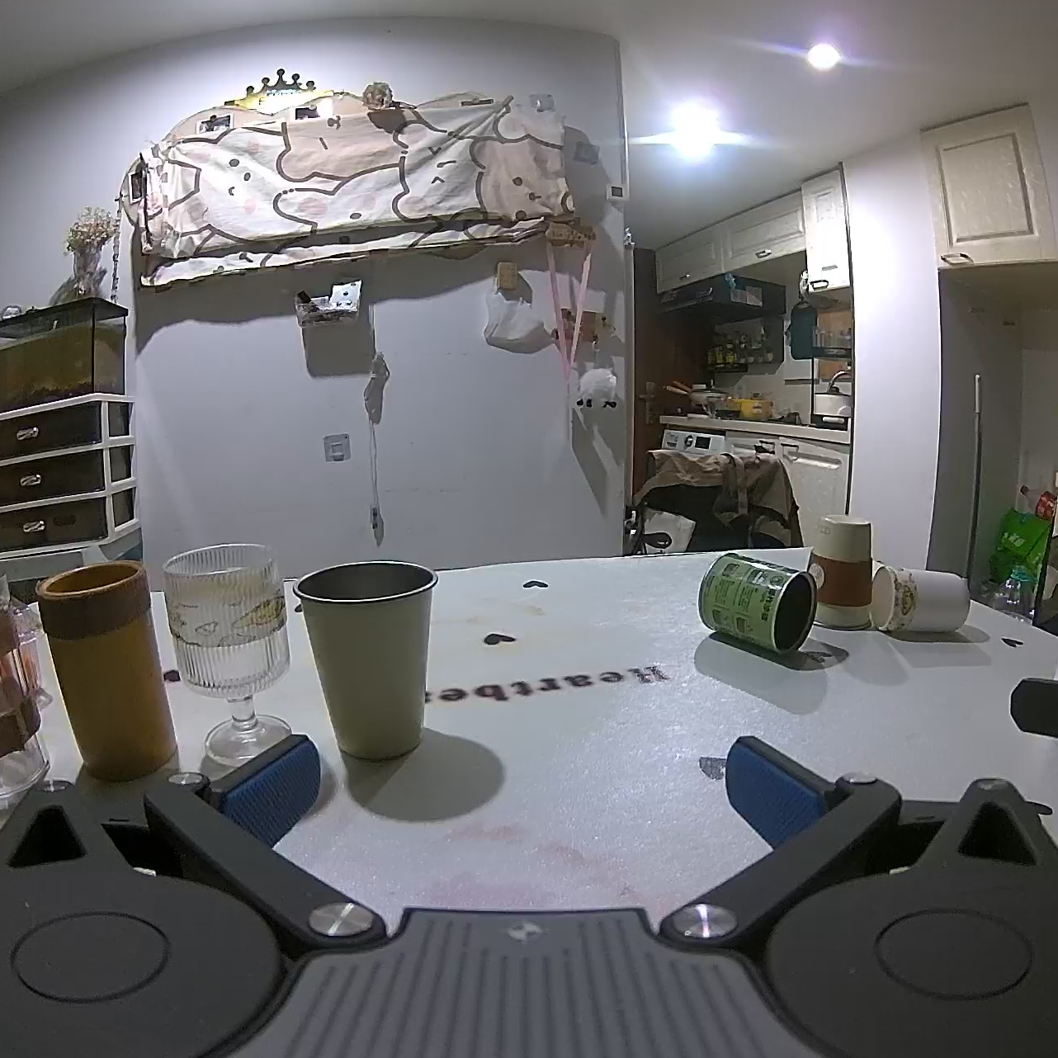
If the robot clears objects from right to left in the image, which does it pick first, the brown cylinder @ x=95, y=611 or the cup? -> The cup.
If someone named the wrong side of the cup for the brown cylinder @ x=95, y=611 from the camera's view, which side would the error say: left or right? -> Right.
